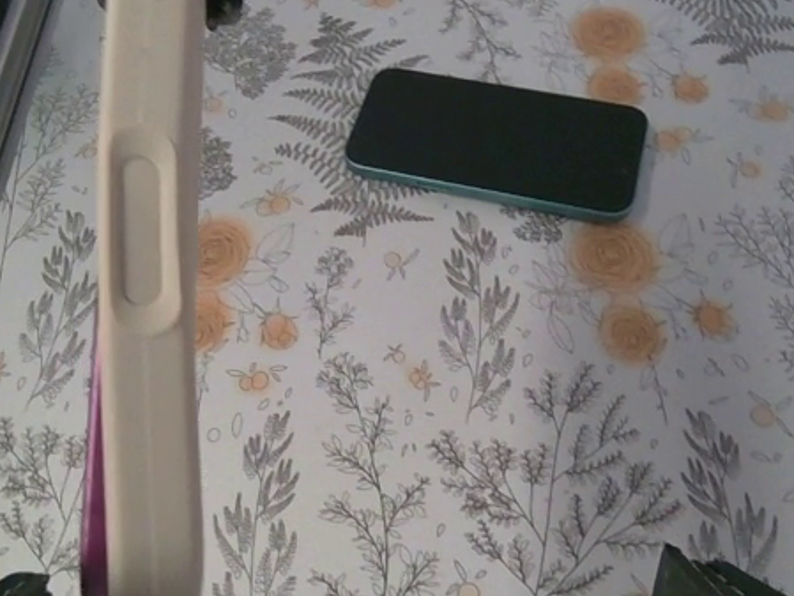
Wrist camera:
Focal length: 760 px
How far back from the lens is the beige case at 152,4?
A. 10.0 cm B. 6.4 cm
A.
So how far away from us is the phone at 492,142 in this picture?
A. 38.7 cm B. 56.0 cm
A.
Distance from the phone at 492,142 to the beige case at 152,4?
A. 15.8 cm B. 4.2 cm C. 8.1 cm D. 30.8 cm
D.
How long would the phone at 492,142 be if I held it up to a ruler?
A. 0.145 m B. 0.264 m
A.
